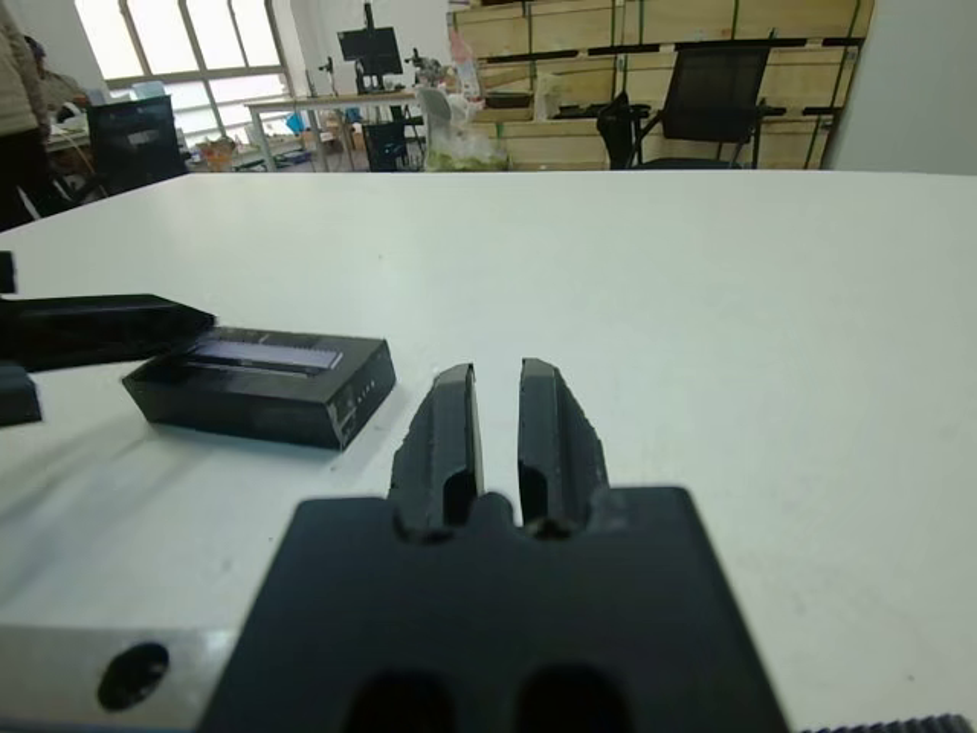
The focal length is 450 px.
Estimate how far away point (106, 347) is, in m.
0.193
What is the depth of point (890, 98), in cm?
181.3
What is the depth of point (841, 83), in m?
1.954
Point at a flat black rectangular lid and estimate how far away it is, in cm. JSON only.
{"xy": [261, 384], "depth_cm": 19.9}
